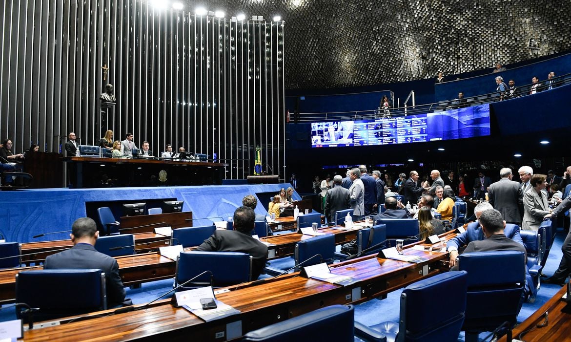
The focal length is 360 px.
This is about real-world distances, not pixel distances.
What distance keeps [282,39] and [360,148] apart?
6.54 metres

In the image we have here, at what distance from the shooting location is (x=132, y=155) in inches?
368

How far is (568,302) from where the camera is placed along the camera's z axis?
1863 millimetres

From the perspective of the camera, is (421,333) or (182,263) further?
(182,263)

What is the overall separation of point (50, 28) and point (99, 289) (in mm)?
12539

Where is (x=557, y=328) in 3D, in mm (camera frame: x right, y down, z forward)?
(1278, 741, 1690)

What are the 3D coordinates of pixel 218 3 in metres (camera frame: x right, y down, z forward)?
(-3.33, -8.35, 17.94)

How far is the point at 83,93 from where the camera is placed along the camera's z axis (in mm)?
12086

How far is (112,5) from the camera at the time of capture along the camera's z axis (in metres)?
13.1

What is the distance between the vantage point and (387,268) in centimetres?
261

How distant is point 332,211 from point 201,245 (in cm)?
414

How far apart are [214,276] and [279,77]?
597 inches

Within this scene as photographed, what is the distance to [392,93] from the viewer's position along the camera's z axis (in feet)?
52.6

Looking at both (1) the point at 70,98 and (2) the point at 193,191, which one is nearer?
(2) the point at 193,191

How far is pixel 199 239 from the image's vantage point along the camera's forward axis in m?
4.23

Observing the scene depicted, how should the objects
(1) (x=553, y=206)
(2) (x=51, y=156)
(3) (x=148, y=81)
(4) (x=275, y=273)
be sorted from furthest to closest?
(3) (x=148, y=81)
(2) (x=51, y=156)
(1) (x=553, y=206)
(4) (x=275, y=273)

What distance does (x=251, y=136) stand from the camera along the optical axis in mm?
16359

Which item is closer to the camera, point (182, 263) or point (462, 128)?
point (182, 263)

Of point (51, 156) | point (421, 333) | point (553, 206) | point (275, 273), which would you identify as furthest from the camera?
point (51, 156)

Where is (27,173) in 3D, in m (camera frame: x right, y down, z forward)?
(-4.83, 0.05, 6.72)

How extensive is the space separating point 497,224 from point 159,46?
565 inches

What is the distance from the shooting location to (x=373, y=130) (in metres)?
13.6

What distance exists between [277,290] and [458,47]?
1559 centimetres
